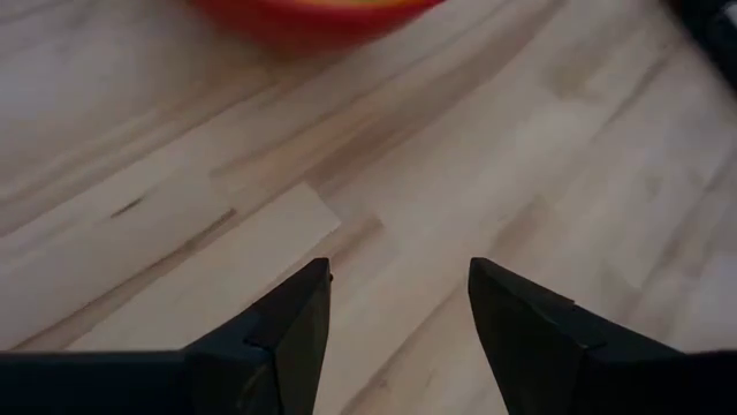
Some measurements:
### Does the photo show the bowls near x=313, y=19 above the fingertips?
yes

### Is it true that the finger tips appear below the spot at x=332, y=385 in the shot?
no

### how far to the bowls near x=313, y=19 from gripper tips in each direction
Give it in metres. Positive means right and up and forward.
(-0.041, +0.084, +0.124)

